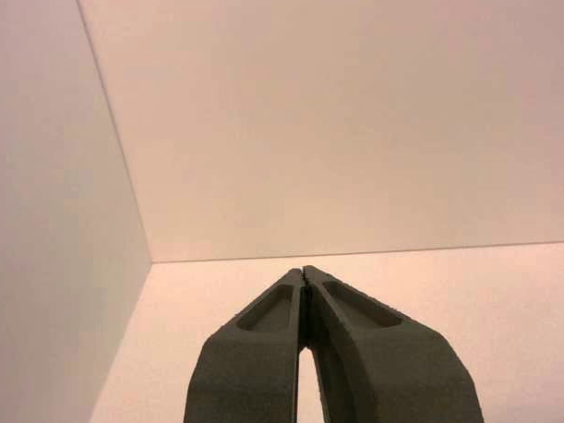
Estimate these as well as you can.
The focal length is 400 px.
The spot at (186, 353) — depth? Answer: 53.6 centimetres.
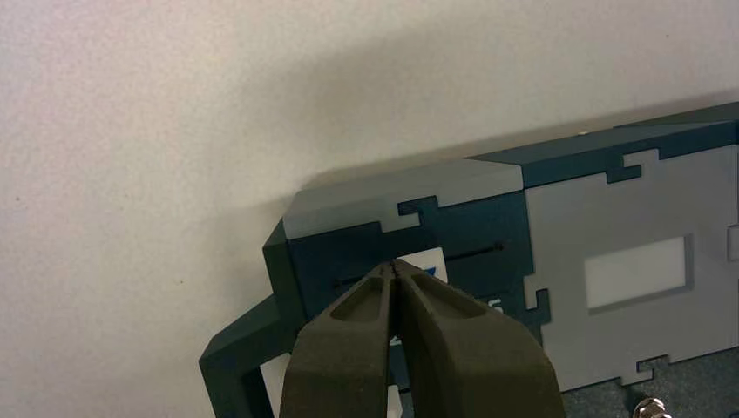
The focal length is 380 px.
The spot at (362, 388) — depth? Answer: 6.9 centimetres.
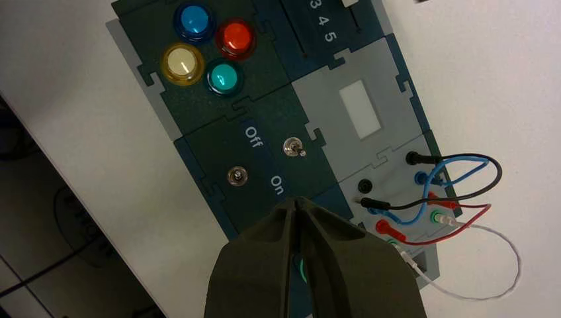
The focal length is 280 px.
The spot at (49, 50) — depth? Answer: 27.3 centimetres.
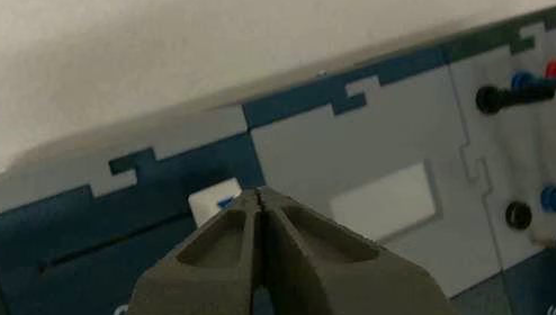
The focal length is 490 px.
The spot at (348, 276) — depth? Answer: 8.6 centimetres.
